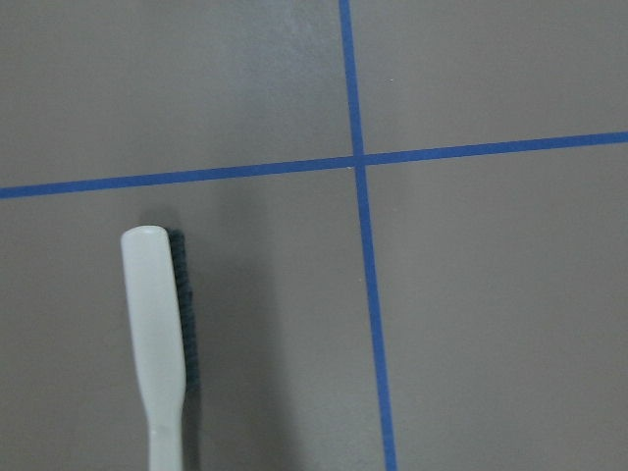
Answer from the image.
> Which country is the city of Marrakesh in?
Morocco
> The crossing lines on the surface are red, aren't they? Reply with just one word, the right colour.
Blue
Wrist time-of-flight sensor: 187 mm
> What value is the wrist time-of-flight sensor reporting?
The wrist time-of-flight sensor reads 187 mm.
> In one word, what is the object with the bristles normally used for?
Cleaning
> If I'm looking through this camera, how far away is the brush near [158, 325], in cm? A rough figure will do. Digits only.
37
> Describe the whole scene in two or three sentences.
A brush with a pale handle and dark bristles lies on a plain grey surface, at the lower left of the view. Two straight coloured lines cross on the surface and divide it into four sections. The rest of the surface is empty.
